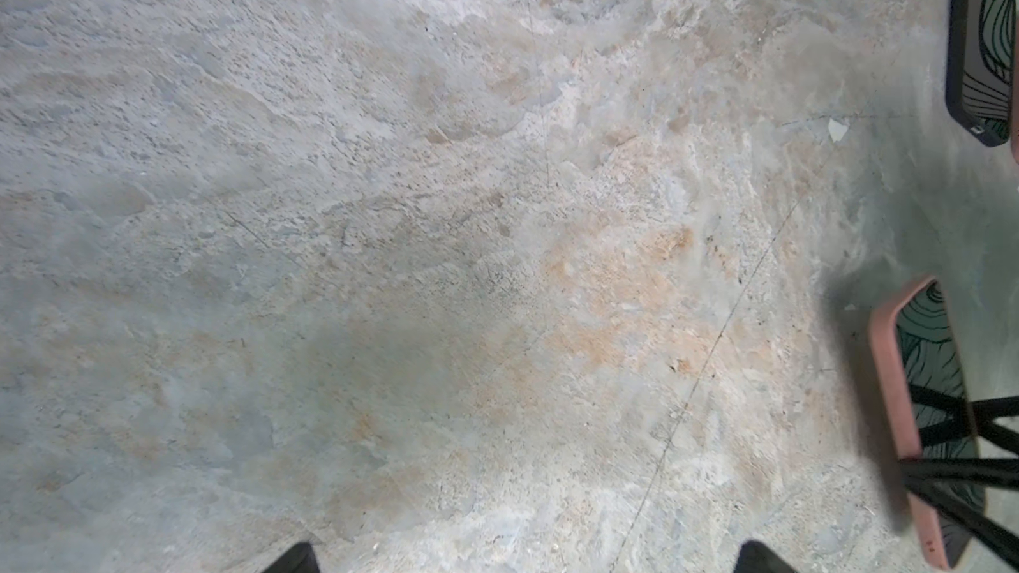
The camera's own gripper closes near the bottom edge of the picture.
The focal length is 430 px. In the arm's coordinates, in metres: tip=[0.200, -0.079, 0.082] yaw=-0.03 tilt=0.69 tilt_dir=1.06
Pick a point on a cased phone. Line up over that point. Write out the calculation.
Cased phone: pixel (927, 399)
Going straight down, the gripper lands at: (445, 484)
Gap right in the picture ~ 0.257 m
Gap up in the picture ~ 0.027 m
Picture right, in the arm's axes = (cos(yaw), sin(yaw)) = (cos(-0.03), sin(-0.03)) = (1.000, -0.030)
Picture up, in the arm's axes = (-sin(yaw), cos(yaw)) = (0.030, 1.000)
Move = gap right * picture right + gap up * picture up = 0.257 * (1.000, -0.030) + 0.027 * (0.030, 1.000) = (0.258, 0.019) m
Goal = tip + move = (0.200, -0.079) + (0.258, 0.019) = (0.458, -0.060) m
Distance to move = sqrt(0.258**2 + 0.019**2) = 0.259 m
Lined up already (within 0.02 m)? 0.259 >= 0.02, so no
